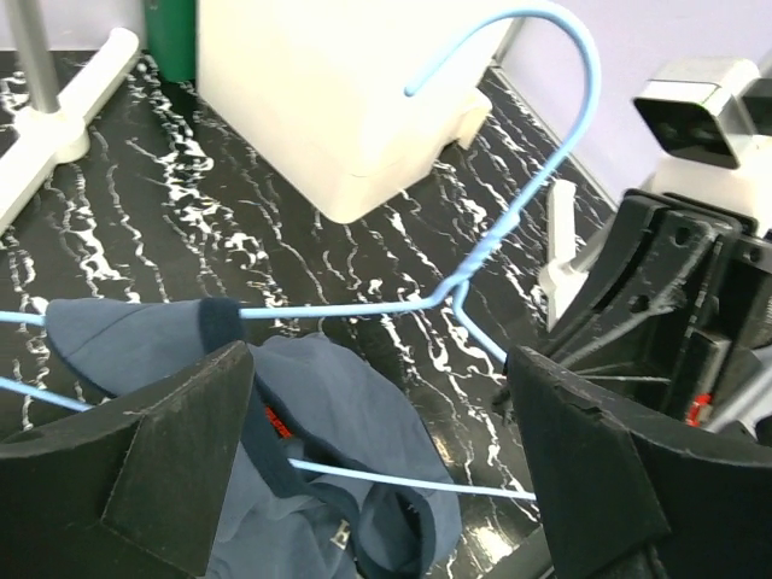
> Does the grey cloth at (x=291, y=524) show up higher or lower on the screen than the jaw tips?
lower
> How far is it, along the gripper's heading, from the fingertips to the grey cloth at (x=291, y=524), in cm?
roughly 0.9 cm
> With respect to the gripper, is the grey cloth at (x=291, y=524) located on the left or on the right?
left
